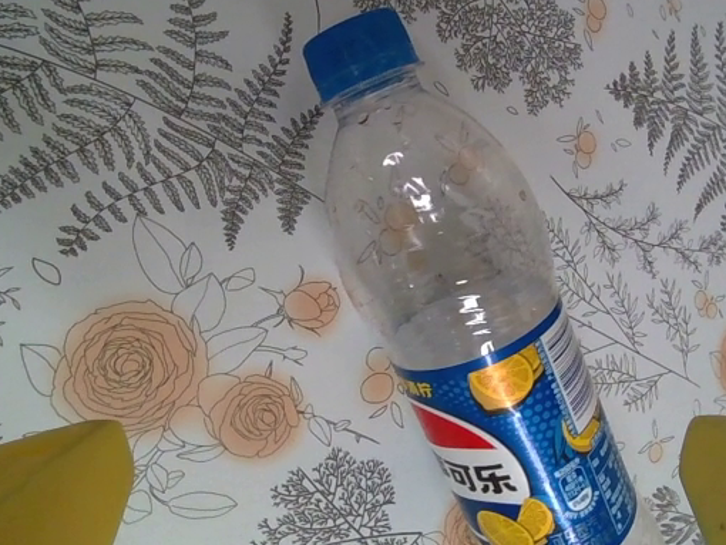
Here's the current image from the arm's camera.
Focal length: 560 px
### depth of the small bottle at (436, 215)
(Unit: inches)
6.0 in.

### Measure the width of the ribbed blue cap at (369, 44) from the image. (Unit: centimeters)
1.6 cm.

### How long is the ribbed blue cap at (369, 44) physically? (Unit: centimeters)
2.9 cm.

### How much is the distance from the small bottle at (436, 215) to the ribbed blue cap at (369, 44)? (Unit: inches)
1.9 in.

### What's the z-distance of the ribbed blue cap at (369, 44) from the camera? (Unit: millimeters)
147 mm.

